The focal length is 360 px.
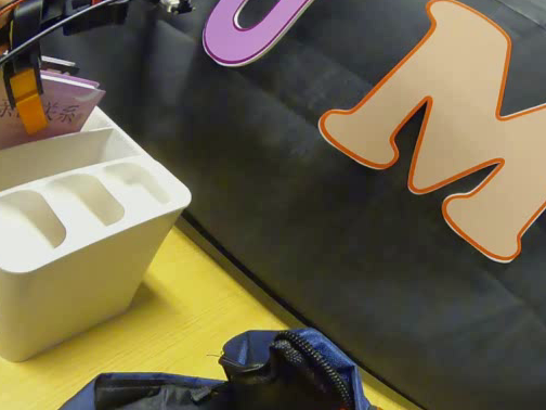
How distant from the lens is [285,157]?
1.797 feet

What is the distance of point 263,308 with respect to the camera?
0.629 meters

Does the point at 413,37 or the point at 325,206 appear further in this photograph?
the point at 325,206

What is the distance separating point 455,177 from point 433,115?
10.2cm

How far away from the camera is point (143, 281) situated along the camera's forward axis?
519 mm

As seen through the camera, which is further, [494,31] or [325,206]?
[325,206]

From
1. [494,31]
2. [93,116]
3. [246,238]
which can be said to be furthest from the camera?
[246,238]

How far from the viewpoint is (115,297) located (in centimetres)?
39.5

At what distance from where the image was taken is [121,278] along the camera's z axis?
0.378 metres

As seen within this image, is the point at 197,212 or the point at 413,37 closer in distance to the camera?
the point at 413,37

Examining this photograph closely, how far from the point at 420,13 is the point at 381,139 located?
8.82 inches

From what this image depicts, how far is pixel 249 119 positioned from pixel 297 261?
281 millimetres

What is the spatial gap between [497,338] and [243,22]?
0.743 metres

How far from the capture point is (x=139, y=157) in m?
0.427

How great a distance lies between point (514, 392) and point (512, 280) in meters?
0.284

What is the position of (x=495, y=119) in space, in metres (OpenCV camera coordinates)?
(0.281, -0.144, 0.387)

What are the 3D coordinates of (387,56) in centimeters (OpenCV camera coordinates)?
(14.1, -24.2, 43.6)

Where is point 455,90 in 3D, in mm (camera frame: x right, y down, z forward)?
(227, -186, 402)

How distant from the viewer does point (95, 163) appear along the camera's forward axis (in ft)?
1.473

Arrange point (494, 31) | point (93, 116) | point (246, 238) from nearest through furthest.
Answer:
point (494, 31) < point (93, 116) < point (246, 238)

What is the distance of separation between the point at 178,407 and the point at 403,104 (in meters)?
0.481

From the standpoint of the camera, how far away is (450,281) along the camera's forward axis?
46.9cm

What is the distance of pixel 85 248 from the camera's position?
272 millimetres
